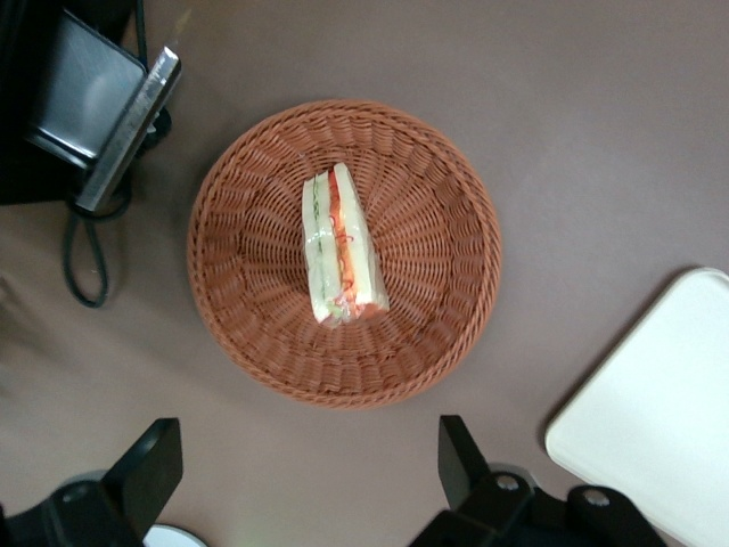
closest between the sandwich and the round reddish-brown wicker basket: sandwich
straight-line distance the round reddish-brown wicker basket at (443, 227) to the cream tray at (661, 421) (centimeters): 33.5
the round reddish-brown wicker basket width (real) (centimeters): 29.1
